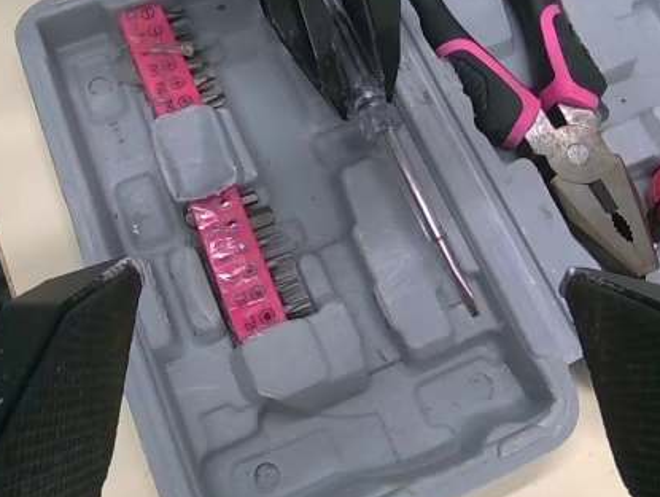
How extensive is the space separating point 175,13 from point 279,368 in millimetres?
133

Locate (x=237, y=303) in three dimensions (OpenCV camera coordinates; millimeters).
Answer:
(-27, 16, 183)

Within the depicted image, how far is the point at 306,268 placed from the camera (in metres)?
0.195

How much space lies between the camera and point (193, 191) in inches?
7.59

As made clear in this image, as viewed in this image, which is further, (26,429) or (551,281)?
(551,281)

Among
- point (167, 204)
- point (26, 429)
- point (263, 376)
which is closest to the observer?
point (26, 429)

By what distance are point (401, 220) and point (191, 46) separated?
9.5 centimetres

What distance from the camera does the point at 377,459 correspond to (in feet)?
0.607

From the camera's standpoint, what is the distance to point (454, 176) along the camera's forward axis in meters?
0.199

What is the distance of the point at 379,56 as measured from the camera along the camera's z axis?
18.9 centimetres

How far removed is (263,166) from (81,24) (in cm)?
8.5

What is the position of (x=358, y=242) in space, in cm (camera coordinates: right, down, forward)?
(0.9, -0.2, 19.4)

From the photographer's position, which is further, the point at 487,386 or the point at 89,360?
the point at 487,386

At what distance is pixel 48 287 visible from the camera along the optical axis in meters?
0.080

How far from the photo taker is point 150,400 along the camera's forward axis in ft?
0.562

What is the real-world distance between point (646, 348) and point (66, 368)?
71 mm

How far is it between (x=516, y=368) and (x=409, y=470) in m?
0.044

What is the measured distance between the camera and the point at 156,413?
170 millimetres

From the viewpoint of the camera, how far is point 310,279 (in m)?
0.194

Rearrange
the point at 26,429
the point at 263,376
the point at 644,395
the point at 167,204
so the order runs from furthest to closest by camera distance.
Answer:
the point at 167,204 > the point at 263,376 > the point at 644,395 > the point at 26,429

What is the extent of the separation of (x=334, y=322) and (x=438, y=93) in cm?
8.5

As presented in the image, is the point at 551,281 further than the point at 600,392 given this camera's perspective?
Yes

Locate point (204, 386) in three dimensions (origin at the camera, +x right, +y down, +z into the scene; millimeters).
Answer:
(-37, 40, 182)
